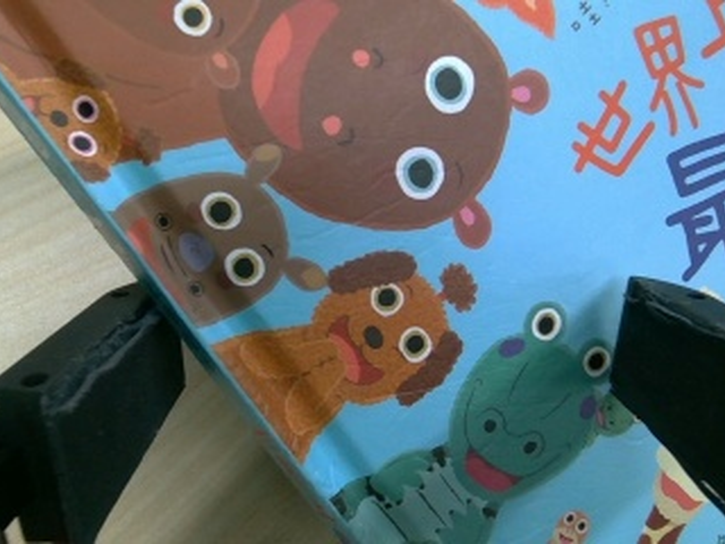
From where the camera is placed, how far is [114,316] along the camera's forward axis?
0.07m

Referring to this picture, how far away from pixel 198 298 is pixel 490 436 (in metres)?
0.06

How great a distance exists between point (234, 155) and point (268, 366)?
0.03 m

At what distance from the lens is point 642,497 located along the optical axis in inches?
3.77

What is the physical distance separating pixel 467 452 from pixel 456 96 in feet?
0.21

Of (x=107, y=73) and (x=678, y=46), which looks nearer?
(x=107, y=73)

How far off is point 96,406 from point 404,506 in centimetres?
5.7

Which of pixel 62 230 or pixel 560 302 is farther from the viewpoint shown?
pixel 62 230

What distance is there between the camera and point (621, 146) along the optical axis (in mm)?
95

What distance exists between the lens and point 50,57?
6.6cm

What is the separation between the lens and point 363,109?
0.07 metres

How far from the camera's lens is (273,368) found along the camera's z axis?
7.7 centimetres

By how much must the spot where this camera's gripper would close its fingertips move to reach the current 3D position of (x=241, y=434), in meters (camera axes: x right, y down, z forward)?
(-0.043, 0.039, 0.028)

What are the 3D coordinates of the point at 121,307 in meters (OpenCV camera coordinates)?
(-0.038, 0.006, 0.077)

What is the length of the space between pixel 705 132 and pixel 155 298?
0.368 ft

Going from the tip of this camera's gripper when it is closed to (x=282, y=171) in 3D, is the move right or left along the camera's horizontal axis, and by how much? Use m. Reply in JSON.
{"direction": "left", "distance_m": 0.020}

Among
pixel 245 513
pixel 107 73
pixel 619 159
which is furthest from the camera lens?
pixel 245 513

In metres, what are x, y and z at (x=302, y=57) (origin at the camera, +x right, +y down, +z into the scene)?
(-0.009, -0.032, 0.072)

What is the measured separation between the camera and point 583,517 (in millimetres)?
94

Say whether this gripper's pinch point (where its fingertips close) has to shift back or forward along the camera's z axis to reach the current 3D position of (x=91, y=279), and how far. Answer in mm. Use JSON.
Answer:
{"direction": "forward", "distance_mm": 32}

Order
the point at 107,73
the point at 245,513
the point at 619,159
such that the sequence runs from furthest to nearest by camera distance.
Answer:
the point at 245,513 > the point at 619,159 > the point at 107,73

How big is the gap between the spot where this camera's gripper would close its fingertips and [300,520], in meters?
0.07

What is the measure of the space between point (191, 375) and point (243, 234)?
0.09 m

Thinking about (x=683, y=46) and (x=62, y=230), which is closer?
(x=683, y=46)

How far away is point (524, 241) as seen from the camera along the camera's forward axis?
0.276 feet

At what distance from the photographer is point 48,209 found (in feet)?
0.50

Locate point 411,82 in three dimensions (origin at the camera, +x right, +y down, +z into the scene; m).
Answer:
(0.008, -0.029, 0.076)
